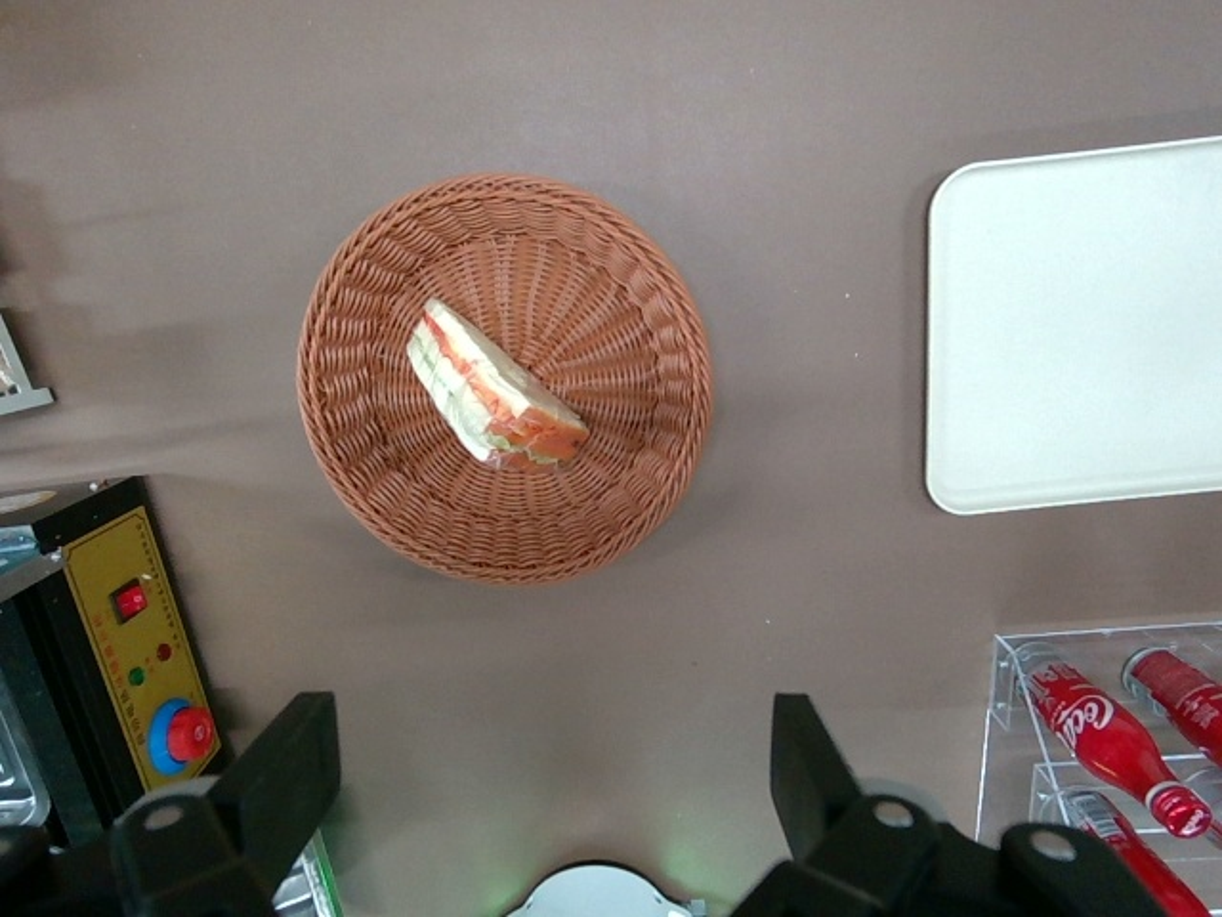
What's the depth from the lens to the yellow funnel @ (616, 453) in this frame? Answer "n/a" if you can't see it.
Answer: n/a
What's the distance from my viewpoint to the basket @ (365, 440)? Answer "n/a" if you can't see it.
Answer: 22 in
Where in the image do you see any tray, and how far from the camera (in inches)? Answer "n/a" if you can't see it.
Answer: (1079, 325), 22 in
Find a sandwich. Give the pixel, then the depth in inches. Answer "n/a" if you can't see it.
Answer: (493, 388), 18 in
